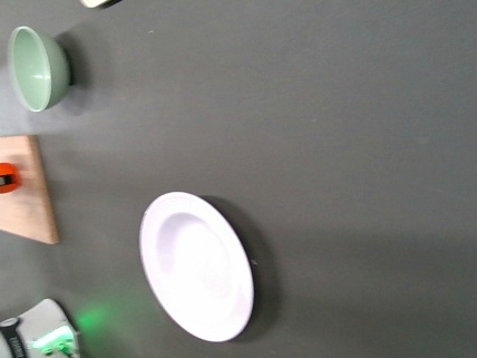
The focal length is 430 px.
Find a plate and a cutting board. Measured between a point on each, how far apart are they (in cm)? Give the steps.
Plate: pixel (196, 263), depth ≈ 63.4 cm
Cutting board: pixel (22, 212), depth ≈ 102.8 cm
Offset in the image plane ≈ 44.0 cm
Depth offset = 102.8 − 63.4 = 39.4 cm
Total distance = √(offset in the image plane² + depth offset²) = √(44.0² + 39.4²) = 59.1 cm
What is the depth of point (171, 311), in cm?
67.4
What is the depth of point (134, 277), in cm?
78.6
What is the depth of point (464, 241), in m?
0.378
